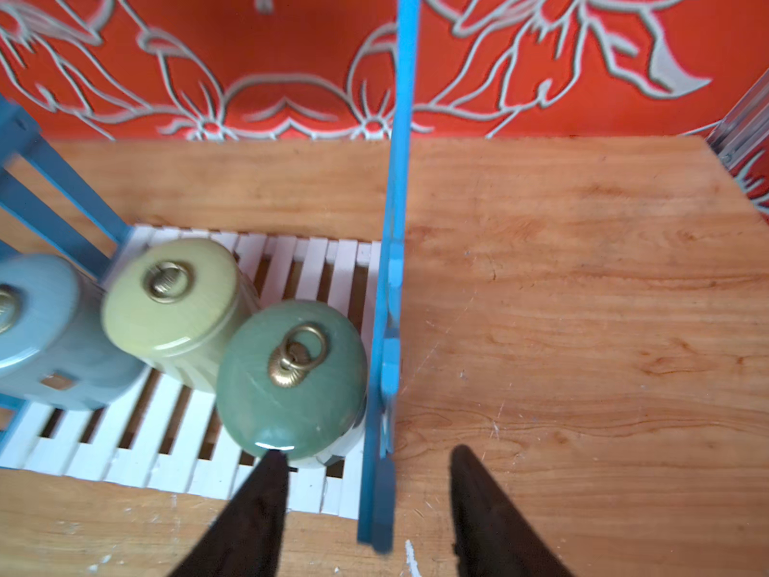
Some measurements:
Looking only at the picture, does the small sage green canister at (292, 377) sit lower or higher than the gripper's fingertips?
higher
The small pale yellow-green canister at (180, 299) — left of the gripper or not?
yes
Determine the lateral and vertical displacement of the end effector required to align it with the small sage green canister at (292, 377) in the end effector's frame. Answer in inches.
left: 1.5 in and down: 0.9 in
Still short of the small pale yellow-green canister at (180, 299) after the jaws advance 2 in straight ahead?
yes
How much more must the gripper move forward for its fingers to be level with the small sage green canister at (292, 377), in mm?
60 mm
